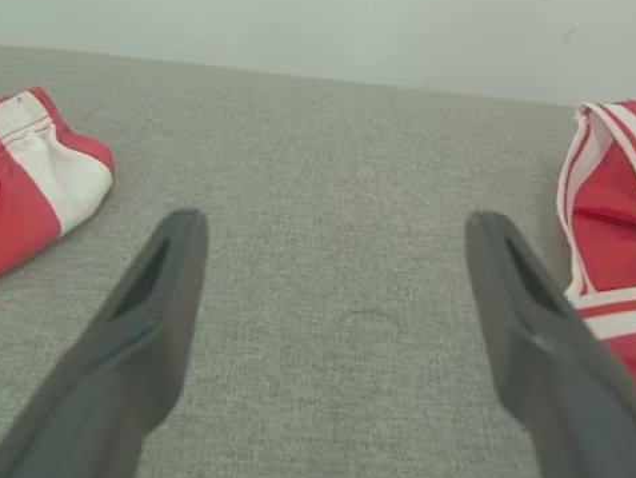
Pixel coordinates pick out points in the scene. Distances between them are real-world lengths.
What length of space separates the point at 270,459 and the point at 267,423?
1.2 centimetres

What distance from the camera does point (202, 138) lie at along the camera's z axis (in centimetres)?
34.4

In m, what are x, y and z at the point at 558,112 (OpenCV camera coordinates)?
(0.165, -0.087, 0.439)

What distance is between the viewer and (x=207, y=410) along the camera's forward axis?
0.212 meters

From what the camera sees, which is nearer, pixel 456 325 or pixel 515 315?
pixel 515 315

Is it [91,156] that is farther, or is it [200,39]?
[200,39]

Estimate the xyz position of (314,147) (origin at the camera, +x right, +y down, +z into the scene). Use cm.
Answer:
(-0.2, -4.9, 34.4)

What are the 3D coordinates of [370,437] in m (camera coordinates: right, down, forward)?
(0.017, 0.064, 0.210)

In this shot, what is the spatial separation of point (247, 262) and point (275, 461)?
88 mm

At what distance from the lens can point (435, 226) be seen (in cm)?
29.7

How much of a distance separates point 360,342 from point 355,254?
48 mm

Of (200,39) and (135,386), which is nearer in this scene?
(135,386)

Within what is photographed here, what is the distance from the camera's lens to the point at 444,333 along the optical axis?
245 mm

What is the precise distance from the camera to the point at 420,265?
0.900 feet

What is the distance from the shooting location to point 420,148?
35.6 centimetres

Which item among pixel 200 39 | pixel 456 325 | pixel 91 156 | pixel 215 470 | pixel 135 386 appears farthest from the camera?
pixel 200 39

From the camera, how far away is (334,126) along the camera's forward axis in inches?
14.55

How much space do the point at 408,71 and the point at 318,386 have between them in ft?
1.520

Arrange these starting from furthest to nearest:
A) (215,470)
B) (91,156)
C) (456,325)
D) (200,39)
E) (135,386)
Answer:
1. (200,39)
2. (91,156)
3. (456,325)
4. (215,470)
5. (135,386)

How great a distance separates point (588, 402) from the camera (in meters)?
0.072

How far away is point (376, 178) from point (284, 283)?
93mm

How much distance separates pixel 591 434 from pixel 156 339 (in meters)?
0.053

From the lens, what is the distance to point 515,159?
1.174 ft
